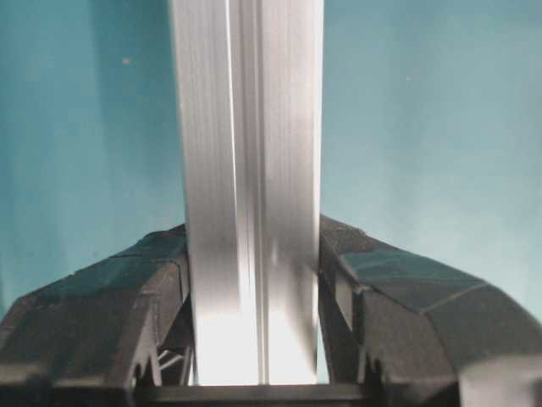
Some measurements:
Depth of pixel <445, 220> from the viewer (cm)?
34.6 centimeters
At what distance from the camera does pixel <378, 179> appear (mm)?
340 millimeters
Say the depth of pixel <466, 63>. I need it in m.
0.320 meters
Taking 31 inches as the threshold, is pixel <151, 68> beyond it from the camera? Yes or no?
No
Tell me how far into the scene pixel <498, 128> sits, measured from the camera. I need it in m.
0.330 meters
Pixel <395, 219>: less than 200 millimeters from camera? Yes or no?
No
